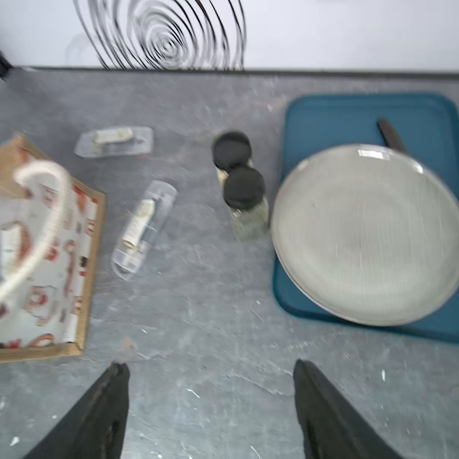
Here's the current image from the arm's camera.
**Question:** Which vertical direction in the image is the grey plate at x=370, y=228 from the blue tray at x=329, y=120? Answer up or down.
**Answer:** Down.

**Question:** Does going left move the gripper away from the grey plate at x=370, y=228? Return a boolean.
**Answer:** True

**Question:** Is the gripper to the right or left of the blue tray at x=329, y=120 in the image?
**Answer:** Left.

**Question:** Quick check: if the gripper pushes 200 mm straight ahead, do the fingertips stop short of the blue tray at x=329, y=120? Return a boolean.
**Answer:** True

